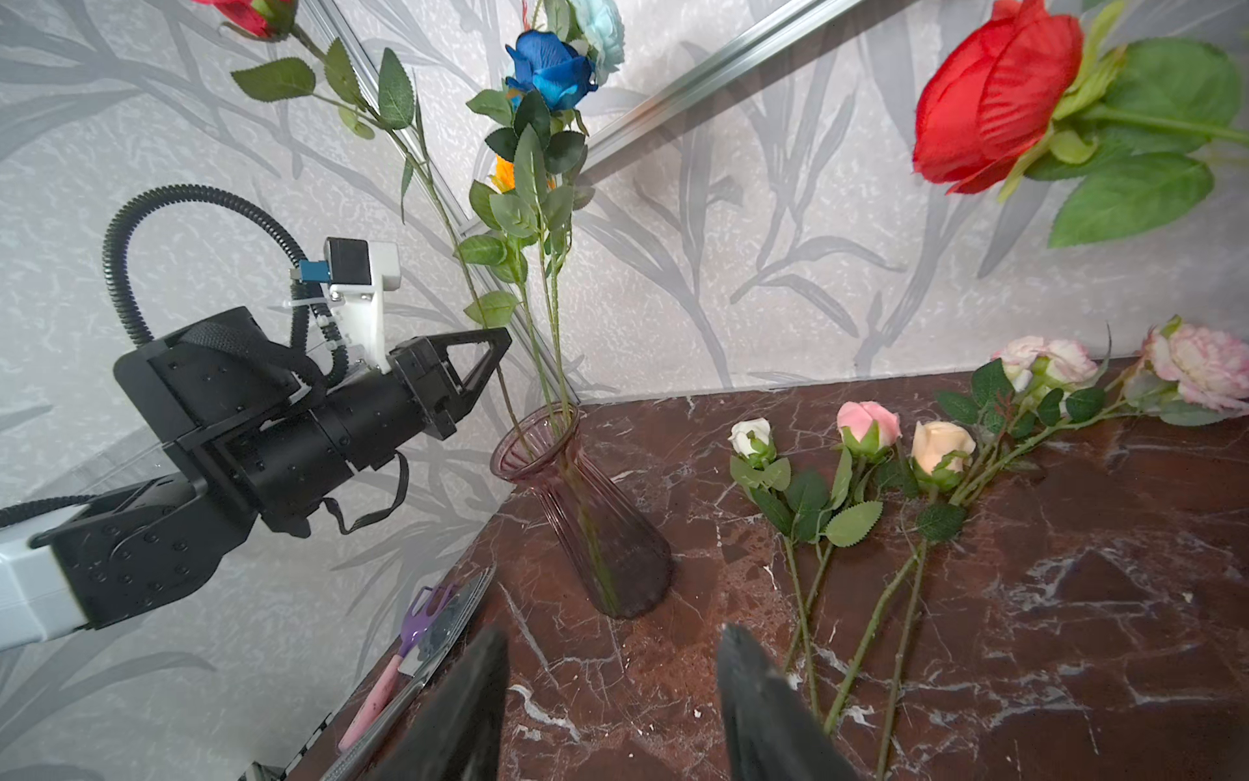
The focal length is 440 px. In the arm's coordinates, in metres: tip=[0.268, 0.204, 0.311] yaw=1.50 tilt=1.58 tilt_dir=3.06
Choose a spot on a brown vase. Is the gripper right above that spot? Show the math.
Brown vase: at (618, 548)
Going straight down, the gripper lands: below the image
Offset right in the image ≈ -0.102 m
Offset up in the image ≈ 0.271 m
Image right, in the arm's axes = (cos(yaw), sin(yaw)) = (cos(1.50), sin(1.50)) = (0.071, 0.997)
Image up, in the arm's axes = (-sin(yaw), cos(yaw)) = (-0.997, 0.071)
Move = offset right × image right + offset up × image up = -0.102 × (0.071, 0.997) + 0.271 × (-0.997, 0.071) = (-0.277, -0.082) m
New position = tip + move = (0.268, 0.204) + (-0.277, -0.082) = (-0.009, 0.122) m
Distance to move = √((-0.277)² + (-0.082)²) = 0.289 m
Lined up (within 0.02 m)? 0.289 ≥ 0.02, so no
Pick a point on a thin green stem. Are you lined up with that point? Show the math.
Thin green stem: at (1099, 112)
Going straight down, the gripper lands: below the image
Offset right in the image ≈ 0.243 m
Offset up in the image ≈ 0.160 m
Image right, in the arm's axes = (cos(yaw), sin(yaw)) = (cos(1.50), sin(1.50)) = (0.071, 0.997)
Image up, in the arm's axes = (-sin(yaw), cos(yaw)) = (-0.997, 0.071)
Move = offset right × image right + offset up × image up = 0.243 × (0.071, 0.997) + 0.160 × (-0.997, 0.071) = (-0.142, 0.254) m
New position = tip + move = (0.268, 0.204) + (-0.142, 0.254) = (0.126, 0.458) m
Distance to move = √((-0.142)² + 0.254²) = 0.291 m
Lined up (within 0.02 m)? 0.291 ≥ 0.02, so no
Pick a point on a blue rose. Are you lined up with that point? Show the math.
Blue rose: at (553, 71)
Going straight down, the gripper lands: below the image
Offset right in the image ≈ 0.039 m
Offset up in the image ≈ 0.336 m
Image right, in the arm's axes = (cos(yaw), sin(yaw)) = (cos(1.50), sin(1.50)) = (0.071, 0.997)
Image up, in the arm's axes = (-sin(yaw), cos(yaw)) = (-0.997, 0.071)
Move = offset right × image right + offset up × image up = 0.039 × (0.071, 0.997) + 0.336 × (-0.997, 0.071) = (-0.332, 0.063) m
New position = tip + move = (0.268, 0.204) + (-0.332, 0.063) = (-0.064, 0.267) m
Distance to move = √((-0.332)² + 0.063²) = 0.338 m
Lined up (within 0.02 m)? 0.338 ≥ 0.02, so no
